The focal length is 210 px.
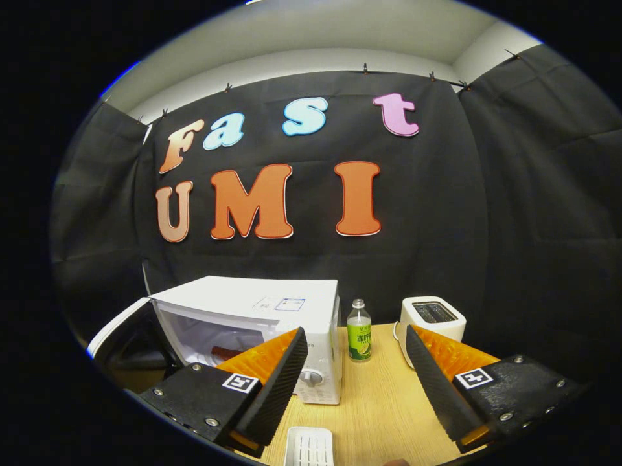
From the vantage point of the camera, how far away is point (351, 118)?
70.5 cm

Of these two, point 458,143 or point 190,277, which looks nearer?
point 458,143

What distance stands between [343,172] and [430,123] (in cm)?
47.7

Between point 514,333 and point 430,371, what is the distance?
0.804m

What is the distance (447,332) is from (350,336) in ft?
0.750

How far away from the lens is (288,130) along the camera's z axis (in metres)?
0.736

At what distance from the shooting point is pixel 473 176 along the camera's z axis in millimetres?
626

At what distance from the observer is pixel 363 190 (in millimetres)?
690

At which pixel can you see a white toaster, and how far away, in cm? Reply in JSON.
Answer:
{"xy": [431, 319], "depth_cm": 34.5}

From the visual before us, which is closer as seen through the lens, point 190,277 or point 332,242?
point 332,242

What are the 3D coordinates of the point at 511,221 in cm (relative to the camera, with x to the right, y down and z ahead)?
(72.7, -5.6, 49.6)

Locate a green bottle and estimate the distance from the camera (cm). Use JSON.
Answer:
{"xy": [359, 340], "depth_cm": 42.2}

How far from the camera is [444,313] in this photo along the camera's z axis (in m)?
0.357

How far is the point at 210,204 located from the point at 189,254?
0.851ft

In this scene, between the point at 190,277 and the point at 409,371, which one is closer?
the point at 409,371

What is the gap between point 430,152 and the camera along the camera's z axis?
0.659 metres

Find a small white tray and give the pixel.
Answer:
[310, 446]

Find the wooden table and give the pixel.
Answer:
(376, 401)

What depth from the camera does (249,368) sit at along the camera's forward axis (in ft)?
0.284

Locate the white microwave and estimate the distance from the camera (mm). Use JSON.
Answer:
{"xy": [260, 307], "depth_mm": 334}

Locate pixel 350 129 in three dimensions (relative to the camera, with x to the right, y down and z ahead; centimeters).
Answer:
(13.5, -46.0, 70.4)

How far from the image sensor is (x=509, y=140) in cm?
45.5
